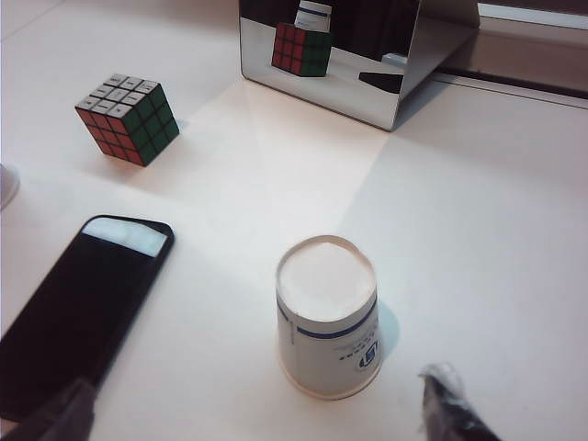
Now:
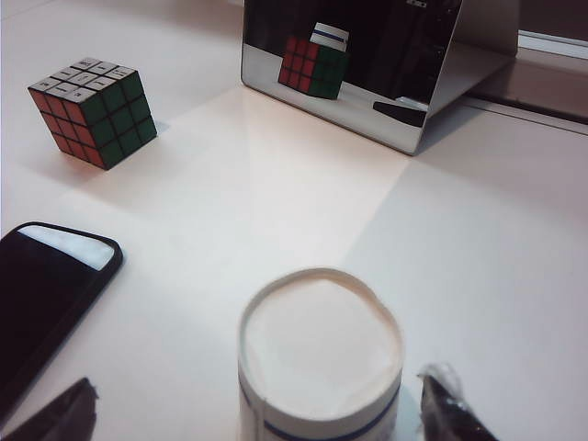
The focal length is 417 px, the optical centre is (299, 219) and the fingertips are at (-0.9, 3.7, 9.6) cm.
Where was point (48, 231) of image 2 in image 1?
[113, 221]
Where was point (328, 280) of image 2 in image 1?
[328, 243]
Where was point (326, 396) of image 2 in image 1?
[332, 308]
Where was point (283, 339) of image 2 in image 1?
[303, 279]
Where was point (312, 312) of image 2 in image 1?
[319, 263]
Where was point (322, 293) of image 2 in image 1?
[325, 251]
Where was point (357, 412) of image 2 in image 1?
[350, 315]
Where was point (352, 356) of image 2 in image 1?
[346, 285]
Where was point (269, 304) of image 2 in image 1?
[293, 260]
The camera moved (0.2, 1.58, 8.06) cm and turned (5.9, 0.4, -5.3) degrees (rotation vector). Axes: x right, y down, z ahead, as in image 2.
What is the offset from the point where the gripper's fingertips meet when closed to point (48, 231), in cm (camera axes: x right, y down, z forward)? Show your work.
Same point in image 1: (113, 221)
Lens distortion: small
Corrected for the turn = (113, 221) rotated by (-5.9, -0.4, 5.3) degrees = (107, 247)
Parallax in x = 107 − 48 = 59 px
Pixels from centre = 107 − 299 = -192 px
Depth = (focal length × move right − pixels from centre × move ahead) / parallax = (417 × 0.2 − (-192) × 8.06) / 59 = (83.4 − (-1547.52)) / 59 = 1630.92 / 59 = 27.6 cm
Right of the camera = (x − centre x) × depth / focal length = (48 − 299) × 27.6 / 417 = -16.6 cm
Down from the camera = (y − centre y) × depth / focal length = (231 − 219) × 27.6 / 417 = 0.8 cm
Offset = (right, down, depth) − fingertips = (-16.6, 0.8, 27.6) − (-0.9, 3.7, 9.6) = (-15.7, -2.9, 18.0) cm
Would the fingertips close on that exact spot? no
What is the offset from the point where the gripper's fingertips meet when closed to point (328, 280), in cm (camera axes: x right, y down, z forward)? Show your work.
Same point in image 1: (328, 243)
Lens distortion: small
Corrected for the turn = (328, 243) rotated by (-5.9, -0.4, 5.3) degrees = (321, 289)
Parallax in y = 289 − 280 = 9 px, too small to triangulate
Depth ≈ 14.9 cm
Right of the camera = (x − centre x) × depth / focal length = (328 − 299) × 14.9 / 417 = 1.0 cm
Down from the camera = (y − centre y) × depth / focal length = (280 − 219) × 14.9 / 417 = 2.2 cm
Offset = (right, down, depth) − fingertips = (1.0, 2.2, 14.9) − (-0.9, 3.7, 9.6) = (1.9, -1.5, 5.3) cm
Would the fingertips close on that exact spot? no
